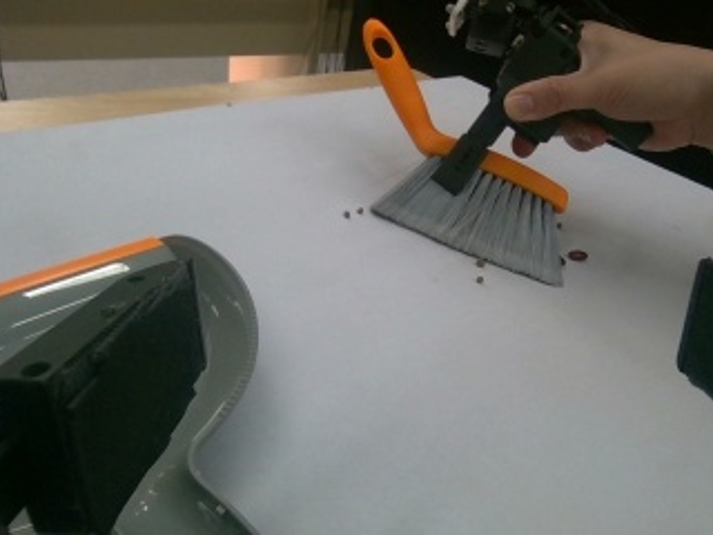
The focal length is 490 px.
For my depth test, please say which of the surface at [480, 139] and the dustpan at [221, 313] is the farther object.
Answer: The surface at [480, 139], it's more distant.
For my depth test, please say which of the bristles at [480, 217] and the surface at [241, 304] is the farther object.
Answer: The bristles at [480, 217], it's more distant.
For my depth test, please say which of the surface at [355, 286] and the surface at [221, 110] is the farther object.
Answer: The surface at [221, 110], it's more distant.
For my depth test, please say which of the surface at [642, 402] and the surface at [415, 203] is the farther object.
Answer: The surface at [415, 203], it's more distant.
